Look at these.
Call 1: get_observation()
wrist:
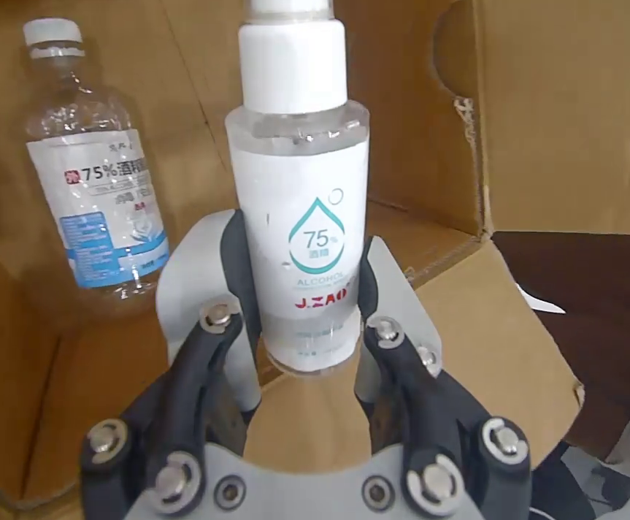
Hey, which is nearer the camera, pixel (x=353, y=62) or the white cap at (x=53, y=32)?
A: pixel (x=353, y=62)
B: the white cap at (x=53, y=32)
B

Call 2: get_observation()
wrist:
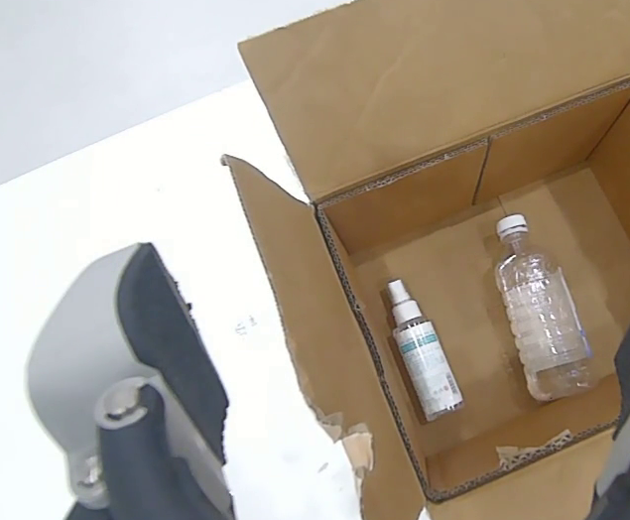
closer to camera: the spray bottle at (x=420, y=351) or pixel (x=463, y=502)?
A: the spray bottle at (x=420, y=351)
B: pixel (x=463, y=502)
B

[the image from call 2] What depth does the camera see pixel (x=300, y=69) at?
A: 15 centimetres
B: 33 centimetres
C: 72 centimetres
B

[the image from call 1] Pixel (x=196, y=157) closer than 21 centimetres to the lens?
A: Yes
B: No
B

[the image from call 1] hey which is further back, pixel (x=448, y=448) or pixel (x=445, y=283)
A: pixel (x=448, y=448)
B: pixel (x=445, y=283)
B

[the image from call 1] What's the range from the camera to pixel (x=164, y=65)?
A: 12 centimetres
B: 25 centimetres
B

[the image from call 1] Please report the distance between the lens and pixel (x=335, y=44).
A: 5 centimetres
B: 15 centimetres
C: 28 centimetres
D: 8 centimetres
D

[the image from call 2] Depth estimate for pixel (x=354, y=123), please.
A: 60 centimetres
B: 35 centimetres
B

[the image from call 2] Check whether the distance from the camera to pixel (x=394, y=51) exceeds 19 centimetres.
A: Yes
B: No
A

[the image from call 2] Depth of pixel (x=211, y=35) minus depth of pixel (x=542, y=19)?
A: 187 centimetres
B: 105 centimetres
B

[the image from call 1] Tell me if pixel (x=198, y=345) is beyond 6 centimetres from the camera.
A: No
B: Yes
B

